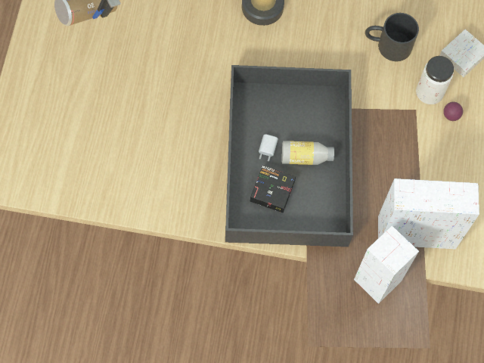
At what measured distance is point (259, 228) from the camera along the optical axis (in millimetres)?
2300

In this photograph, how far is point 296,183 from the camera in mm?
2341

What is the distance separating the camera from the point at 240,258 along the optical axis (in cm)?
297.1

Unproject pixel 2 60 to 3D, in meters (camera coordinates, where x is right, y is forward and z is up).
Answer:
(-0.696, 3.173, 0.353)

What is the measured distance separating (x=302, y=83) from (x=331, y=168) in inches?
8.20

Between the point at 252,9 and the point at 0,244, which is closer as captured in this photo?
the point at 252,9

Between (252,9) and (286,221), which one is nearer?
(286,221)

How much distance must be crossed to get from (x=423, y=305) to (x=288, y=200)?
14.10 inches

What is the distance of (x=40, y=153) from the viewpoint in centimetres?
235.2

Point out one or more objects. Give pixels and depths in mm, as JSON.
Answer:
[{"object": "mug", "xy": [395, 36], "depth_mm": 2483}]

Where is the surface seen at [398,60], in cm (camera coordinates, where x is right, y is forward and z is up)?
(35.4, 245.8, 27.4)

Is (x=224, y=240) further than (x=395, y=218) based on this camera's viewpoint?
Yes

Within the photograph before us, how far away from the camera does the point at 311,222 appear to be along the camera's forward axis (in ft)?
7.58

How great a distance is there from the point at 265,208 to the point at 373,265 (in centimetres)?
30.9

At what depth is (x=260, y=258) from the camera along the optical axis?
2.97 m

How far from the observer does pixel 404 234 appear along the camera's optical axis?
2.23 m

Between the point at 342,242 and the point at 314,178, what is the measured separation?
0.17 metres

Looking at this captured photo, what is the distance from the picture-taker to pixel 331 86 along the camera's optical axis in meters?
2.43
